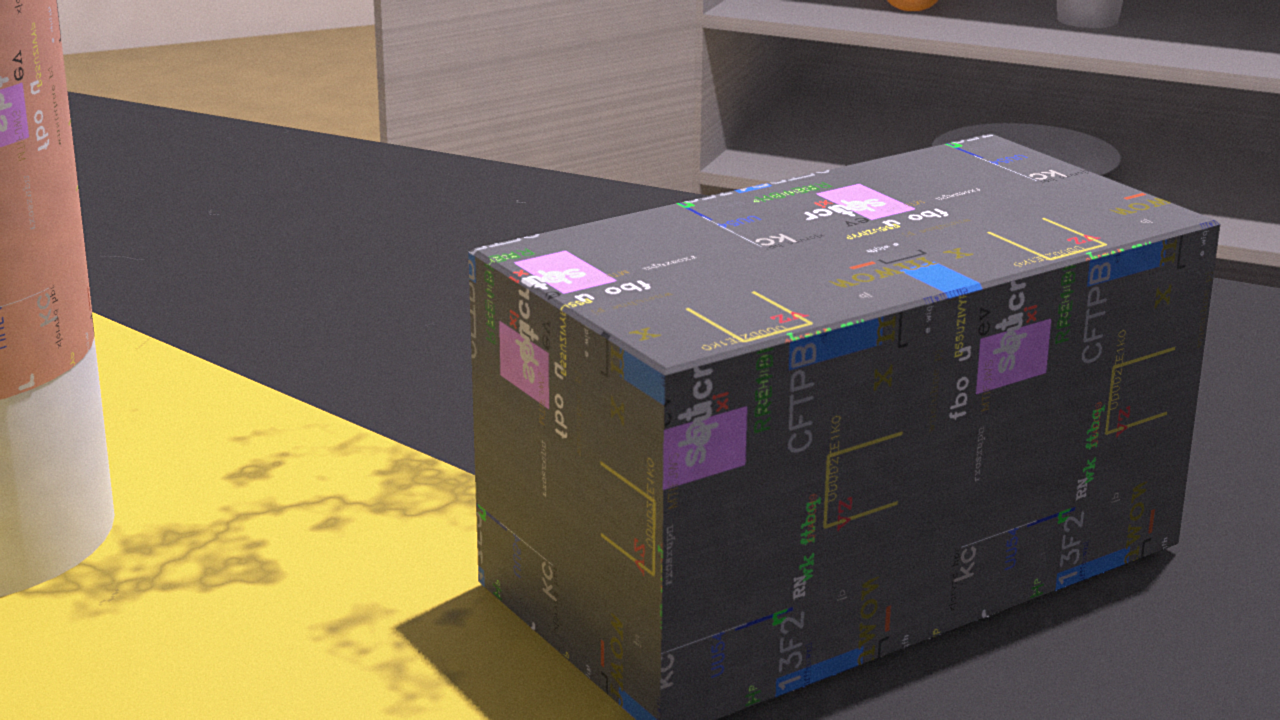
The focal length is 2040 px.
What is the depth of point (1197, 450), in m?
0.450
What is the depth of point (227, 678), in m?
0.362
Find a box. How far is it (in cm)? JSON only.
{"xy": [830, 415], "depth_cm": 33.9}
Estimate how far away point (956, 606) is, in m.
0.375
